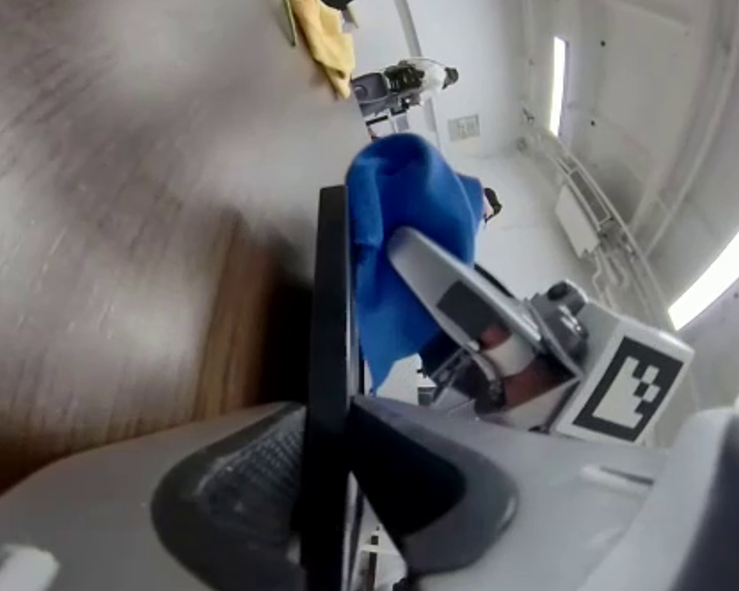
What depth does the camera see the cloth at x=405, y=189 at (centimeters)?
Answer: Approx. 15 centimeters
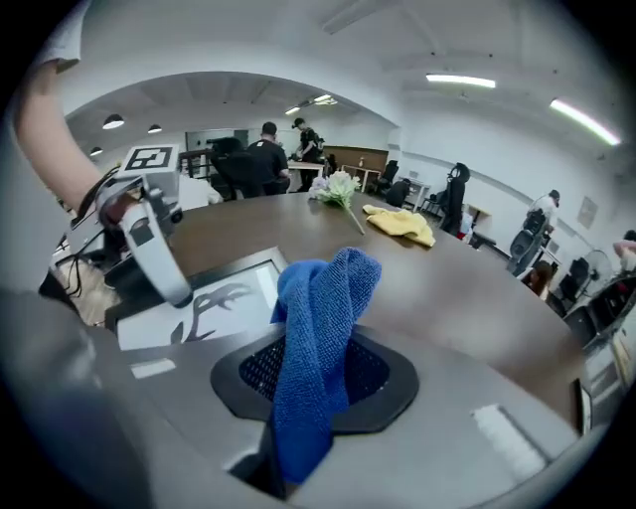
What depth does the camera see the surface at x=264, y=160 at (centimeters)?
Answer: Approx. 134 centimeters
